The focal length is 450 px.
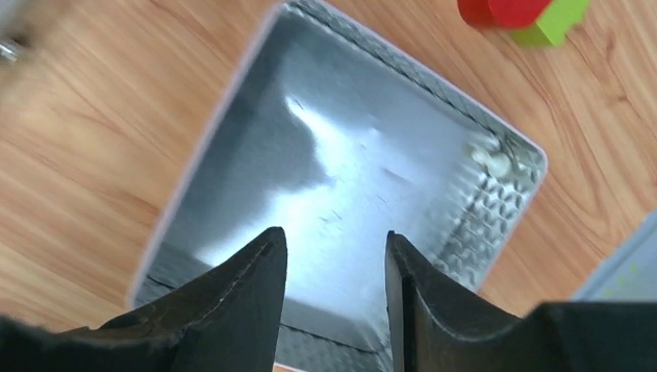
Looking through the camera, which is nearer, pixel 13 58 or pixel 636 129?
pixel 13 58

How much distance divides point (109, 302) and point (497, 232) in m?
0.228

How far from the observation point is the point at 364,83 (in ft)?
0.839

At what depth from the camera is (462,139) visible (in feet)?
0.919

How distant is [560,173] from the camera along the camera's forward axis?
0.309m

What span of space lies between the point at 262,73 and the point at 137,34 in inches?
2.47

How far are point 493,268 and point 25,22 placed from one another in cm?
30.8

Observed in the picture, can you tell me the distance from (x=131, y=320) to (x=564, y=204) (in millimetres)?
318

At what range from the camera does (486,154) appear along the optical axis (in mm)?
284

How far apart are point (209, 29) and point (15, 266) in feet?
0.526

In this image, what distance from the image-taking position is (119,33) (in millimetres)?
222

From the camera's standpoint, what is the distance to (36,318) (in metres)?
0.252

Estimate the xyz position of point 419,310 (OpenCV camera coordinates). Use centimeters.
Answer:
(1.7, 2.3, 8.3)

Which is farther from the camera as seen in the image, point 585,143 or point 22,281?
point 585,143

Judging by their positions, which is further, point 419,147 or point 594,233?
point 594,233

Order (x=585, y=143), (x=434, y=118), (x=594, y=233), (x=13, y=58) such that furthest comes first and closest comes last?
(x=594, y=233)
(x=585, y=143)
(x=434, y=118)
(x=13, y=58)

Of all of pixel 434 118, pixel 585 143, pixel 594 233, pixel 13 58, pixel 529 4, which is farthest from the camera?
pixel 594 233

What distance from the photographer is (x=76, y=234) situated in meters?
0.244

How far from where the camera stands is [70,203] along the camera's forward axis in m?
0.239

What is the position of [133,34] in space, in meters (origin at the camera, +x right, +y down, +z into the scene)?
(-0.095, -0.074, 0.223)

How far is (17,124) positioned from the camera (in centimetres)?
22.3

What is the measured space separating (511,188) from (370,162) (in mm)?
89

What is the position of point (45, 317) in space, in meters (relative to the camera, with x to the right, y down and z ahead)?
(-0.156, 0.072, 0.252)
